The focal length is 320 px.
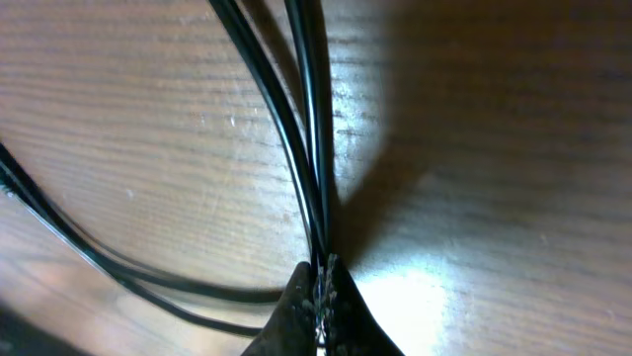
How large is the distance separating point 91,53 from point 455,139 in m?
0.093

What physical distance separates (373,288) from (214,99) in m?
0.072

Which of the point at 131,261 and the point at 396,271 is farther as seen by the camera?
the point at 131,261

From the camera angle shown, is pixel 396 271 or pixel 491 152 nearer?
pixel 491 152

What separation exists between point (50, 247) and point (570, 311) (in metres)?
0.241

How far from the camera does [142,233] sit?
13.3 centimetres

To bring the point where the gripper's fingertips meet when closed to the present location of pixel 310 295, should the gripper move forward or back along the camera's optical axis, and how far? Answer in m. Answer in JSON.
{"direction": "back", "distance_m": 0.020}

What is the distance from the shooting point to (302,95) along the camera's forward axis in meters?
0.070

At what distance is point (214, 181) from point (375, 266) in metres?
0.054

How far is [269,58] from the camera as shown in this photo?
0.222ft

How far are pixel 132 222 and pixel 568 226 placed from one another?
0.142m

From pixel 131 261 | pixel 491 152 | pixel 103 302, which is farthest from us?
pixel 103 302

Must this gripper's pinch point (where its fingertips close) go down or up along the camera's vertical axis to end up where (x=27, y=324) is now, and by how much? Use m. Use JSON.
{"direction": "down", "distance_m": 0.136}

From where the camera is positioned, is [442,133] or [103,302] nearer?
[442,133]

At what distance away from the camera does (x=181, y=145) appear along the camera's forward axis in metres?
0.093

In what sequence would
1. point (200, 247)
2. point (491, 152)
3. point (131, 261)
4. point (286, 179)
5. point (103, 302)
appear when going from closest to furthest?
point (491, 152) → point (286, 179) → point (200, 247) → point (131, 261) → point (103, 302)

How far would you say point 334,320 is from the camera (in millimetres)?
64

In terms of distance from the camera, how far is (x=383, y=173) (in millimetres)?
73

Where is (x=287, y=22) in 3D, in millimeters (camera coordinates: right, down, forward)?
(-5, -30, 61)

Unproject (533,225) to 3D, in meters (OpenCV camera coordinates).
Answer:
(0.047, 0.010, 0.068)

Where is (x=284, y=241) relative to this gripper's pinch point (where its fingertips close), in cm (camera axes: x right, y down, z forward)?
(-0.9, -1.4, 0.7)

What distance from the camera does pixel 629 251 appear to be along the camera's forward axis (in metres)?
0.063

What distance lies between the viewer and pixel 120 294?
0.619 ft

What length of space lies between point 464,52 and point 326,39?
0.025 meters

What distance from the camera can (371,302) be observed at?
10.4 cm

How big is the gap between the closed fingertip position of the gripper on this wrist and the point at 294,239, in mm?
17

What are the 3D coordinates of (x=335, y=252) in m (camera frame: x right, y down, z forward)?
(0.007, 0.023, 0.095)
